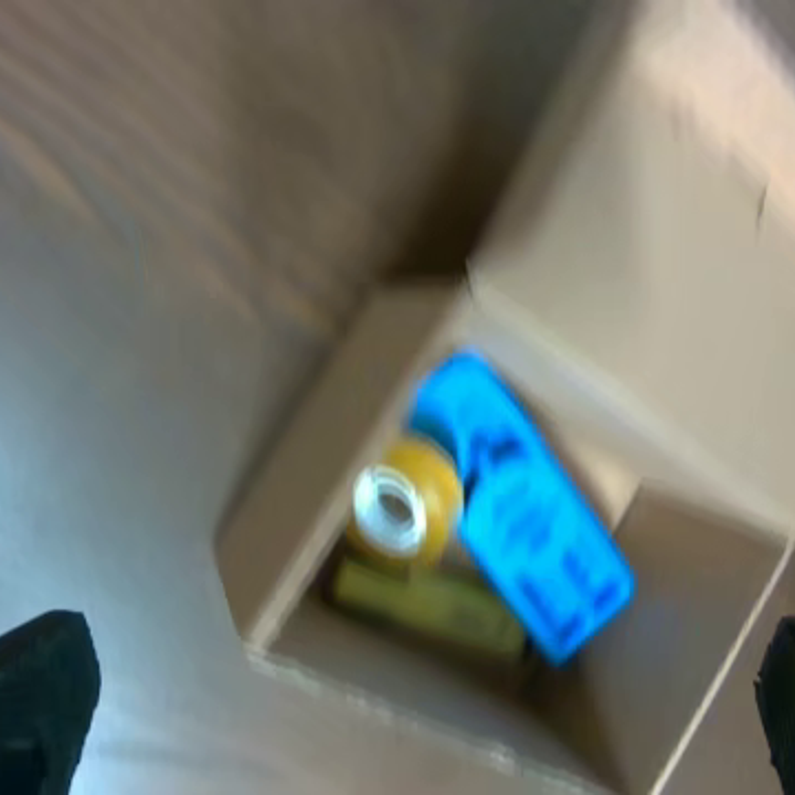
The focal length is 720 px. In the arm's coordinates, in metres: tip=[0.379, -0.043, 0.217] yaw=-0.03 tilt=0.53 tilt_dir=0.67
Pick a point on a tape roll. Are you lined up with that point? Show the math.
Tape roll: pixel (409, 484)
Going straight down, the gripper lands at: (199, 414)
Gap right in the picture ≈ 0.077 m
Gap up in the picture ≈ -0.027 m
Picture right, in the arm's axes = (cos(yaw), sin(yaw)) = (cos(-0.03), sin(-0.03)) = (1.000, -0.030)
Picture up, in the arm's axes = (-sin(yaw), cos(yaw)) = (0.030, 1.000)
Move = gap right × picture right + gap up × picture up = 0.077 × (1.000, -0.030) + (-0.027) × (0.030, 1.000) = (0.076, -0.029) m
Target = tip + move = (0.379, -0.043) + (0.076, -0.029) = (0.455, -0.072) m
Distance to move = √(0.076² + (-0.029)²) = 0.081 m
Lined up (within 0.02 m)? 0.081 ≥ 0.02, so no
